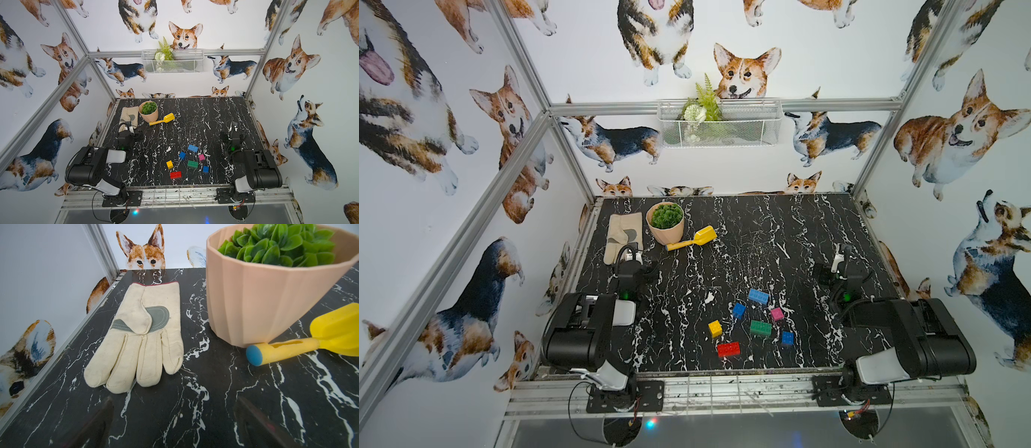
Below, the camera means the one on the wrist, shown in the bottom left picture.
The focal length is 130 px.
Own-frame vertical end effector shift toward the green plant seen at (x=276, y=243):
Up
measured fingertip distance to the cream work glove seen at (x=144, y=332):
14.0 centimetres
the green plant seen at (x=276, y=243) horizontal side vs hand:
Right
